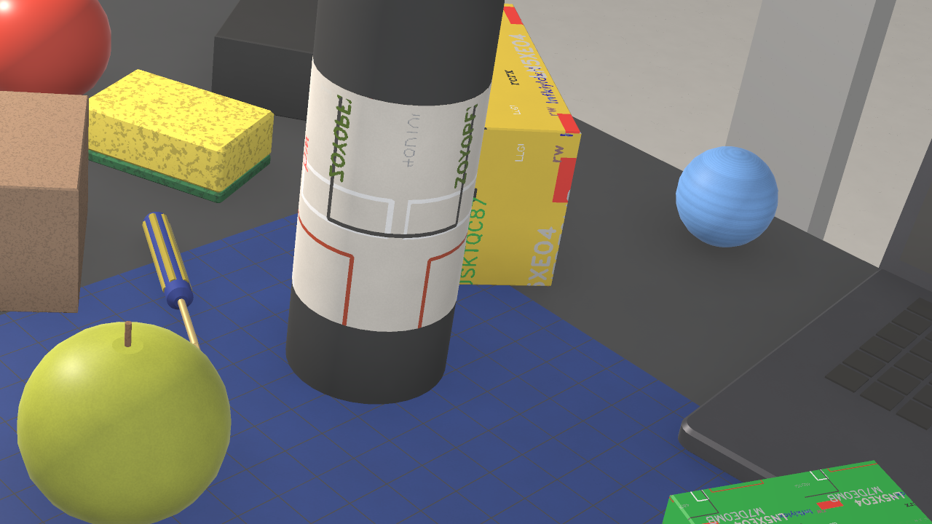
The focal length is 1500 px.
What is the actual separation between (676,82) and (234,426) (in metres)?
2.838

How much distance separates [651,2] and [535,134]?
10.363ft

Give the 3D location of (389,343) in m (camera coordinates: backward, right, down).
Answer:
(-0.660, -0.034, 0.036)

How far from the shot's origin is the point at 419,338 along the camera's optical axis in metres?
0.665

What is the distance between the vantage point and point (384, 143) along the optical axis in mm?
608

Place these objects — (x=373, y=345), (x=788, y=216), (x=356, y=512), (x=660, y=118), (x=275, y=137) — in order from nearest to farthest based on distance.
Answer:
(x=356, y=512) → (x=373, y=345) → (x=275, y=137) → (x=788, y=216) → (x=660, y=118)

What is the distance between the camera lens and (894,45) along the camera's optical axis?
3784 millimetres

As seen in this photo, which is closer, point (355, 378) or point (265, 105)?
point (355, 378)

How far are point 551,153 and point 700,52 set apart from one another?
2900mm

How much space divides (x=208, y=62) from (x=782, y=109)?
138.9 cm

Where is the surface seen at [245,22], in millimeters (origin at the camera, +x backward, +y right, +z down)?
(-912, -135, -146)

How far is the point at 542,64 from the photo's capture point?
0.802 metres

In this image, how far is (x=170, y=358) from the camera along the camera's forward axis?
56.3 cm

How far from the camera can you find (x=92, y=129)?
2.696 feet

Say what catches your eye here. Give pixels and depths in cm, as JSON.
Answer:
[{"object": "screwdriver", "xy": [170, 267], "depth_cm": 72.4}]

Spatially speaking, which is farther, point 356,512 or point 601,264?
point 601,264

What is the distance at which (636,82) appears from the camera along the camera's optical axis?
132.08 inches

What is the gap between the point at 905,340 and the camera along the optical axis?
76.3 cm
